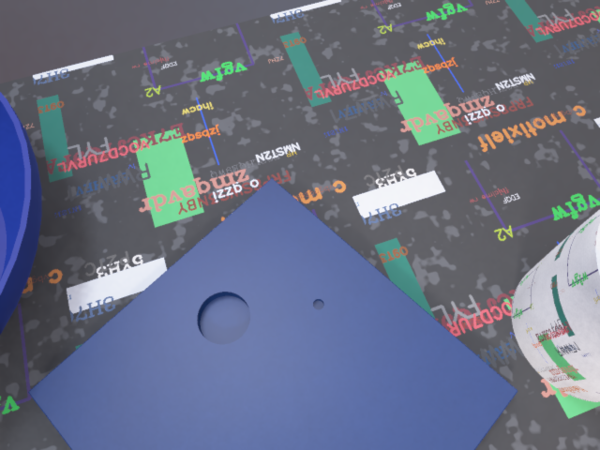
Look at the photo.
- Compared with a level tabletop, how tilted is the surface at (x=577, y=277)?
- approx. 88 degrees
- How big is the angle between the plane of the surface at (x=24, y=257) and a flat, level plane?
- approx. 80 degrees
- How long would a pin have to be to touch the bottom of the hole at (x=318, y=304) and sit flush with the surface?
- approx. 0.3 cm
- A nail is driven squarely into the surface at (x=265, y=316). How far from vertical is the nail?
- approx. 0 degrees
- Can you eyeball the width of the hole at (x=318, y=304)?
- approx. 0.6 cm
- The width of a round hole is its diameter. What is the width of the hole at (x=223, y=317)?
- approx. 2.7 cm
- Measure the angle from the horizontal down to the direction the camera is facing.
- approx. 66 degrees
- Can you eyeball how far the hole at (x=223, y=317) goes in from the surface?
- approx. 0.8 cm
